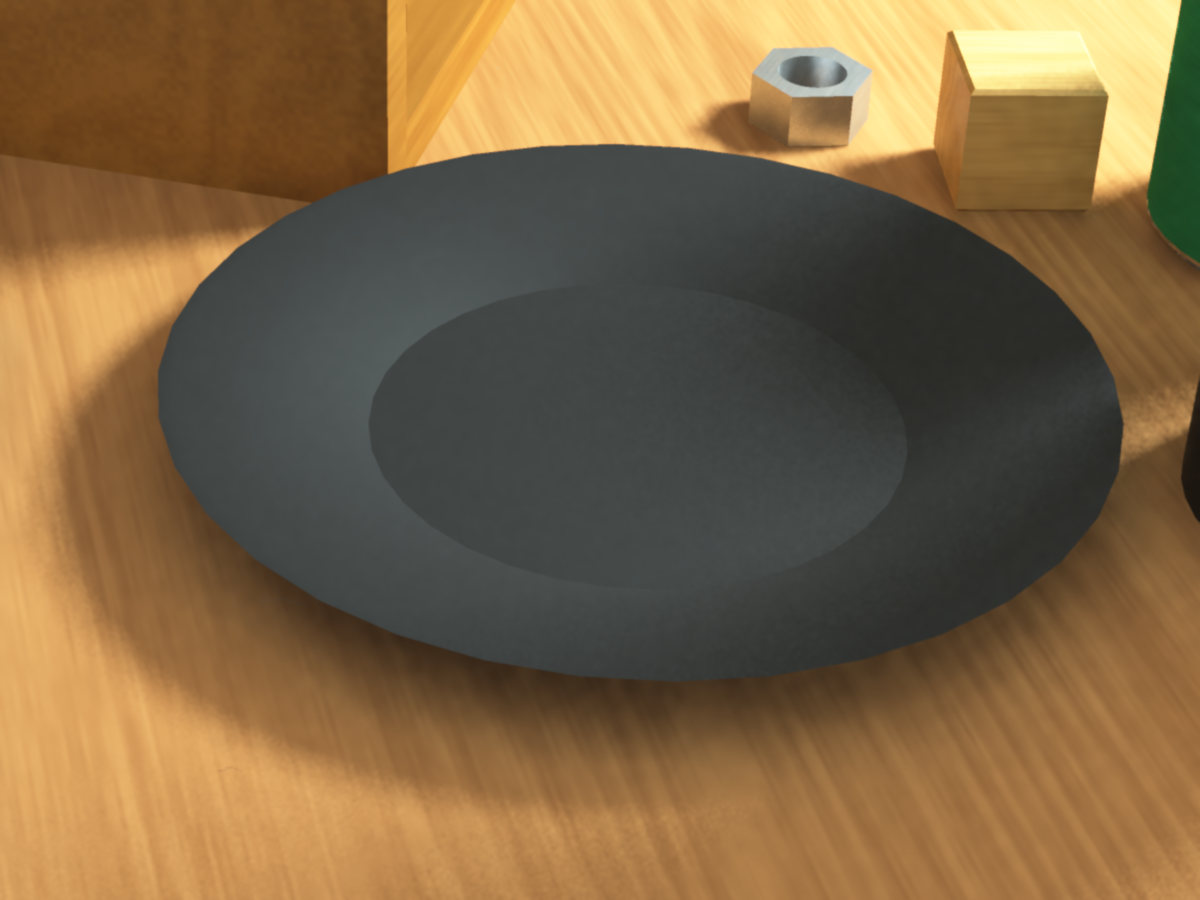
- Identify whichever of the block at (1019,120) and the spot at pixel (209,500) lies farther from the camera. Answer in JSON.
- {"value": "block at (1019,120)"}
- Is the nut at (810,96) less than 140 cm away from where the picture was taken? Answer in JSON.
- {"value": true}
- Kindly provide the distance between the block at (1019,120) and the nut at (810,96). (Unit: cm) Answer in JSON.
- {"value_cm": 5.4}
